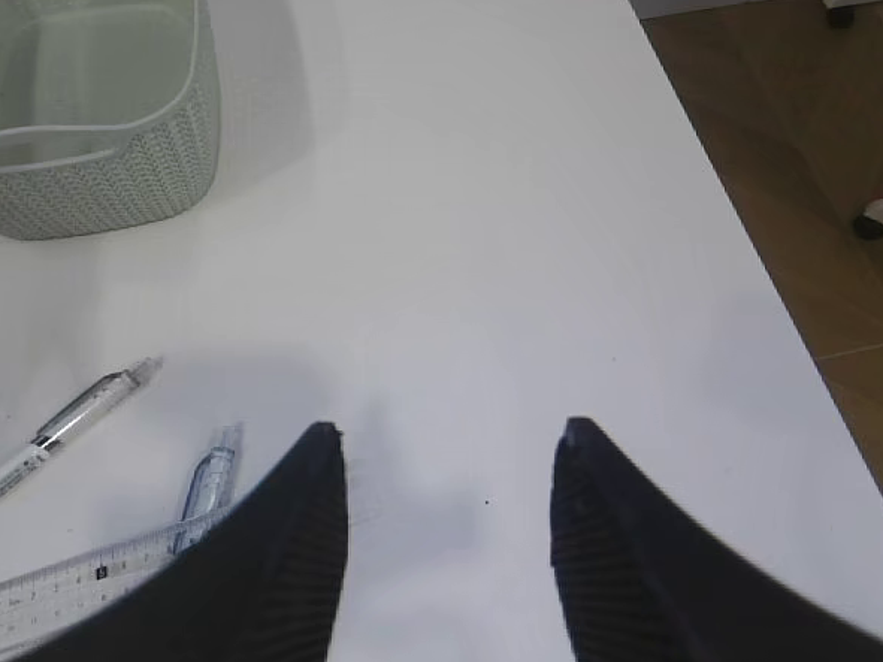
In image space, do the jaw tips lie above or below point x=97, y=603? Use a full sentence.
In the photo, the jaw tips are above point x=97, y=603.
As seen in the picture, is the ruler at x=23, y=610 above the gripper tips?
No.
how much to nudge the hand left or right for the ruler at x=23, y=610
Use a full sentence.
The left/right displacement of the ruler at x=23, y=610 relative to the tool tip is 178 mm to the left.
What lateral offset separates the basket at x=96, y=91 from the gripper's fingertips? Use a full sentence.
The left/right gap between the gripper fingers and the basket measures 208 mm to the left.
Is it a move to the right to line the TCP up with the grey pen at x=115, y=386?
No
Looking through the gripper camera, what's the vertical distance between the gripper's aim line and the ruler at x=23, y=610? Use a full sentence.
For the arm to point straight at the ruler at x=23, y=610, its up/down shift in the gripper's own frame is 183 mm down.
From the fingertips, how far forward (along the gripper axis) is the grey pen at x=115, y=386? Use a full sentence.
Along the gripper's pointing direction, the grey pen at x=115, y=386 lies ahead of the fingertips by 211 mm.
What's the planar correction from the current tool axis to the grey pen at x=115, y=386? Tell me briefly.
You'd move 156 mm to the left and 119 mm down.
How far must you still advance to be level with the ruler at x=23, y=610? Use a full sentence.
The forward offset of the ruler at x=23, y=610 from the gripper's fingertips along the tool axis is 135 mm.
